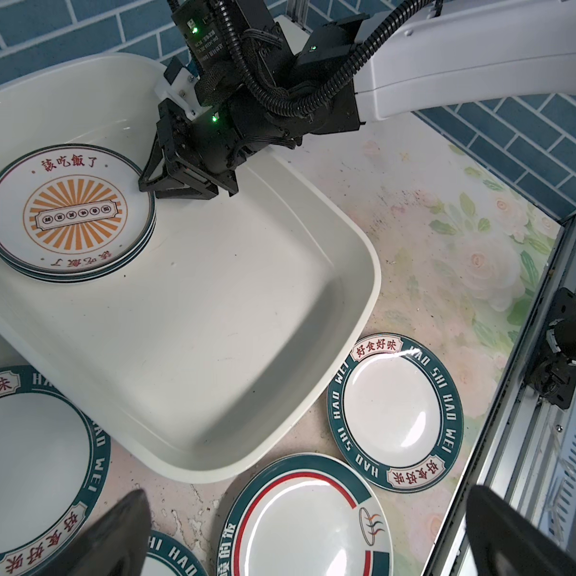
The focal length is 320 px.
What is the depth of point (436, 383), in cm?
43.9
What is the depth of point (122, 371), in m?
0.354
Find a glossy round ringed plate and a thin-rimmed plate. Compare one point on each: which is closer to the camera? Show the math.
Glossy round ringed plate: at (393, 397), depth ≈ 42.6 cm
Thin-rimmed plate: at (307, 521), depth ≈ 35.2 cm
Comparison: 35.2 < 42.6
Answer: thin-rimmed plate
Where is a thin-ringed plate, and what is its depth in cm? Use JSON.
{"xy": [67, 210], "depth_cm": 39.8}
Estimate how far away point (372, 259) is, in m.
0.387
